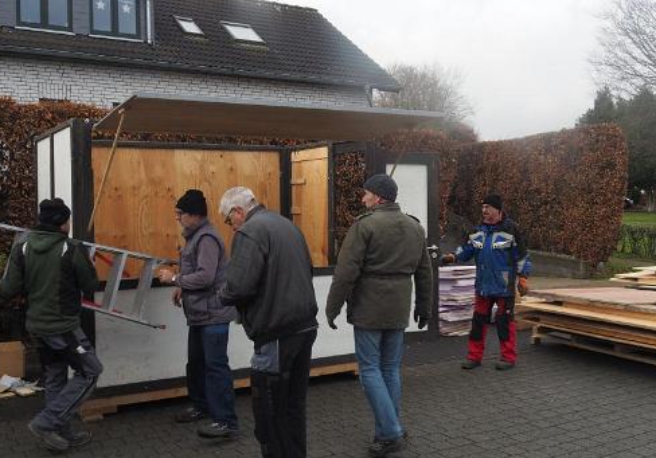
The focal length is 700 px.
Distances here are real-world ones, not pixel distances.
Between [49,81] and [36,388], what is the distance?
1113 centimetres

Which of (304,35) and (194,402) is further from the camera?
(304,35)

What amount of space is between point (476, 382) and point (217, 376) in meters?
2.78

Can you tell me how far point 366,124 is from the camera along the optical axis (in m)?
6.20

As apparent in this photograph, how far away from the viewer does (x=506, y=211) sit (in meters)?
16.1

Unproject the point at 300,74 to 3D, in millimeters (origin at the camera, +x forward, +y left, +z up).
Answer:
(18573, 732, 4107)

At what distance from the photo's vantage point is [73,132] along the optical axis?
5.40 m

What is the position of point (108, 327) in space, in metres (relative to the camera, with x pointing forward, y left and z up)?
(5.63, 1.77, -0.79)

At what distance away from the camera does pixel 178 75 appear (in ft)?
56.2

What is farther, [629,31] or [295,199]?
[629,31]

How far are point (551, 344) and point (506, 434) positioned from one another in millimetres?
3602

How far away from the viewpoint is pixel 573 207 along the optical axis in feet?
46.7

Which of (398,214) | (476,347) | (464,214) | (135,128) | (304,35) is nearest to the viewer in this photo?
(398,214)

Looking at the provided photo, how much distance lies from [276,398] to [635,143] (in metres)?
38.1

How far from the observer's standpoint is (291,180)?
7.67 metres

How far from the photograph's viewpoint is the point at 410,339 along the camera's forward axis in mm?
8324

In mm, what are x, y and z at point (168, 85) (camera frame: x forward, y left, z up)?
(17005, 3875, 3500)

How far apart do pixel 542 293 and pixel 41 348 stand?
18.6ft

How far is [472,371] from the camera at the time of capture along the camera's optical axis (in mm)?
7024

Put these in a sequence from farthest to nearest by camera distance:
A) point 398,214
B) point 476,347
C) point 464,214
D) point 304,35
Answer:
1. point 304,35
2. point 464,214
3. point 476,347
4. point 398,214

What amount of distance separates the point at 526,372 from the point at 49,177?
492cm

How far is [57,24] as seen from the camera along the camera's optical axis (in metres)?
16.2

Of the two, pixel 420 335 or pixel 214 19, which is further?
pixel 214 19
